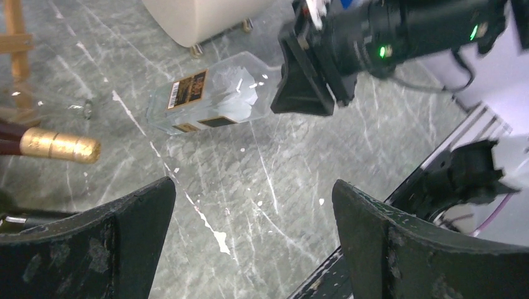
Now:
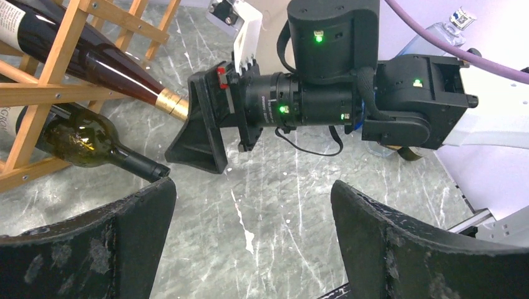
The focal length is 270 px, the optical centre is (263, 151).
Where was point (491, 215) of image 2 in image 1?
[487, 108]
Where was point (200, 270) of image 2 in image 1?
[176, 294]
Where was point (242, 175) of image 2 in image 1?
[193, 171]
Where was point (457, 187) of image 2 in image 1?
[444, 89]
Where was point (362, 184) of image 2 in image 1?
[335, 127]
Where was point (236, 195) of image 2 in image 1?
[192, 196]
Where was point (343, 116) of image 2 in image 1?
moved
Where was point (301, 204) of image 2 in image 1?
[270, 178]
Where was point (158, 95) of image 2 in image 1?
[20, 140]
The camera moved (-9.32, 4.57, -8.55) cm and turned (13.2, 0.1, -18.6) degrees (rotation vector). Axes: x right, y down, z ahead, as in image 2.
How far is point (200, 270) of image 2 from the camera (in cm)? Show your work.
In image 1: (176, 294)
Lens distortion: small
Corrected for the turn = (176, 294) rotated by (-13.2, -0.1, 18.6) degrees = (104, 341)
Disparity in x = 104 - 200 = -96 px
Pixels from centre = 104 - 263 = -159 px
Depth = (focal length * move right - pixels from centre * move ahead) / disparity = (270 * (-9.32) - (-159) * (-8.55)) / (-96) = (-2516.4 - 1359.45) / (-96) = -3875.85 / (-96) = 40.4 cm
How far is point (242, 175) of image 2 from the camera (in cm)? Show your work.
In image 1: (193, 171)
Lens distortion: small
Corrected for the turn = (193, 171) rotated by (-13.2, -0.1, 18.6) degrees = (177, 210)
Disparity in x = 177 - 242 = -65 px
Pixels from centre = 177 - 263 = -86 px
Depth = (focal length * move right - pixels from centre * move ahead) / disparity = (270 * (-9.32) - (-86) * (-8.55)) / (-65) = (-2516.4 - 735.3) / (-65) = -3251.7 / (-65) = 50.0 cm
